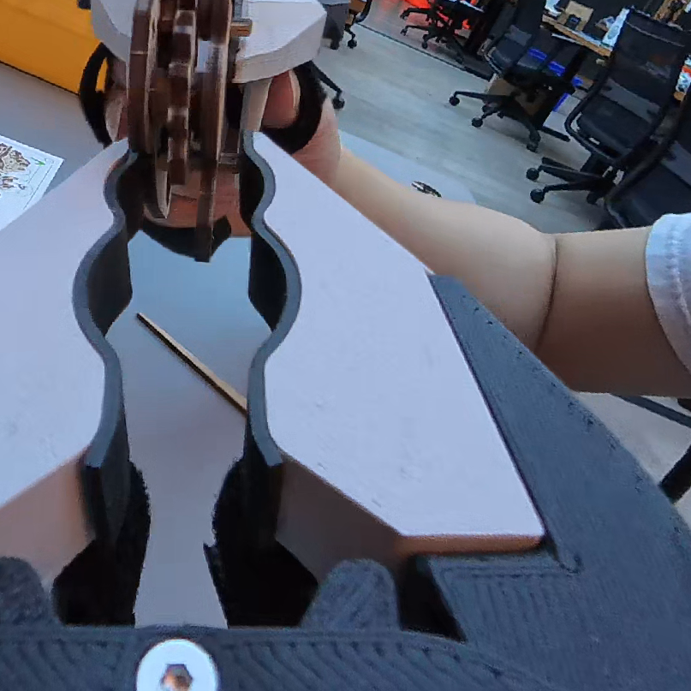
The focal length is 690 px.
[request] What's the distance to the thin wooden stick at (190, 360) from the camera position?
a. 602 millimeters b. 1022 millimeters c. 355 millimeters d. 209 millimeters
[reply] c
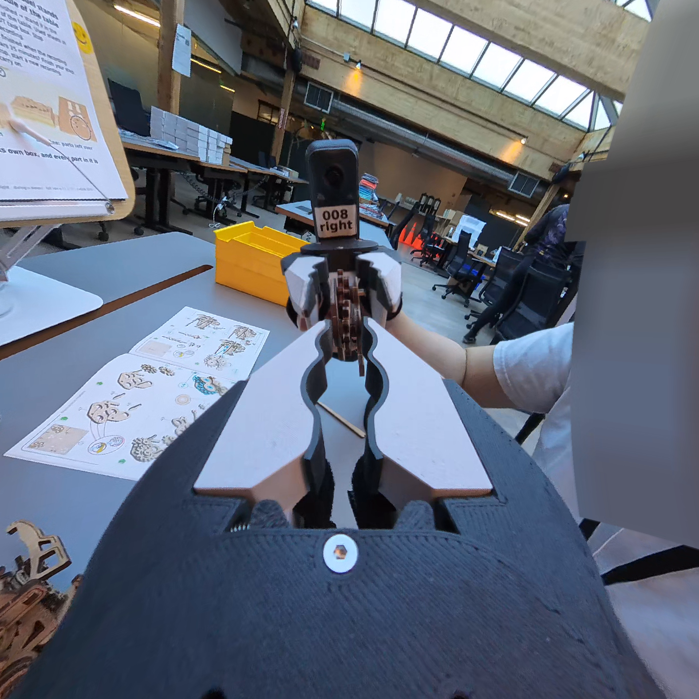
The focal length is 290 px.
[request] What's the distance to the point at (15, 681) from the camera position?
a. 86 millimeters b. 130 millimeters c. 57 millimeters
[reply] b
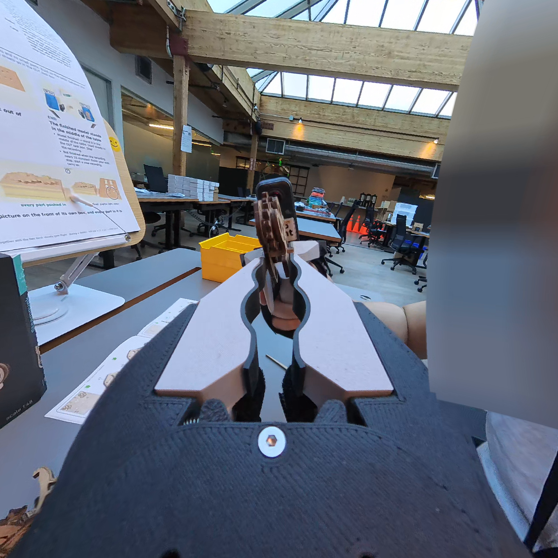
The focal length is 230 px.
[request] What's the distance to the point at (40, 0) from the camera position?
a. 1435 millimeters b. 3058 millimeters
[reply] b
